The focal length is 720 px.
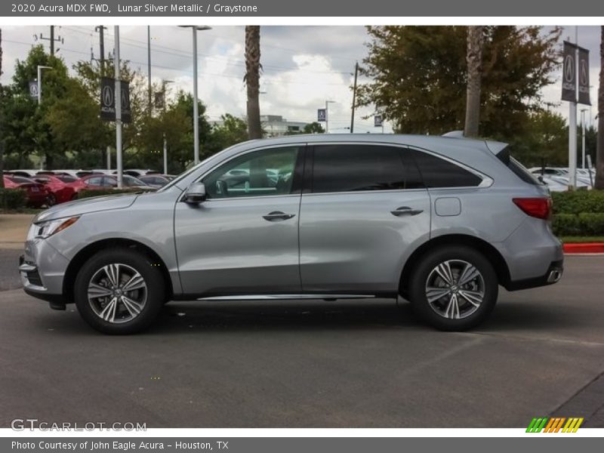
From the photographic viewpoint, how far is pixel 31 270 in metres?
6.88

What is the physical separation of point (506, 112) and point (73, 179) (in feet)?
58.0

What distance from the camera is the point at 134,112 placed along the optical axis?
135 ft

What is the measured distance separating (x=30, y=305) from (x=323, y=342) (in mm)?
3989

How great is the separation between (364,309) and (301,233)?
1927 mm

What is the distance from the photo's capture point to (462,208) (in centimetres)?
679

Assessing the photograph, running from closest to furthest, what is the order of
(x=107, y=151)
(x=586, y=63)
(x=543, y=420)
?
(x=543, y=420)
(x=586, y=63)
(x=107, y=151)

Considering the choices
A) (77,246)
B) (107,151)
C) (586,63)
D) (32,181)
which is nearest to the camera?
(77,246)

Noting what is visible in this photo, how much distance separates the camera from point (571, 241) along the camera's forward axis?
14500 millimetres

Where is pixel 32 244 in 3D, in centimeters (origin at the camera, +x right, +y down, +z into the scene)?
(-261, 17, 695)

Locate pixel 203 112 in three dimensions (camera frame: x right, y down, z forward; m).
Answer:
(-9.16, -10.57, 66.88)

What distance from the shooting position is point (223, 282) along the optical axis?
6742mm

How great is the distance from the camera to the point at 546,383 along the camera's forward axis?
5387 millimetres

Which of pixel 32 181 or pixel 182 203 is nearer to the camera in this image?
pixel 182 203

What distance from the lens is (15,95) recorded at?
4950 centimetres

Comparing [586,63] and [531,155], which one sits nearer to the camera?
[586,63]

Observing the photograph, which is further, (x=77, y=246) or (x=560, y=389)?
(x=77, y=246)

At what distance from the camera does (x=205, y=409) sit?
4852 millimetres

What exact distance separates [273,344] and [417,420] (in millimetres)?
2244

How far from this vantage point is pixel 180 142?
47219 millimetres

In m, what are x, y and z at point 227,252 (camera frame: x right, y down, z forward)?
(-0.69, 0.24, 6.70)

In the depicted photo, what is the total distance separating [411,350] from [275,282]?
1403mm

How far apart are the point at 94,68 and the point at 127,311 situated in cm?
3892
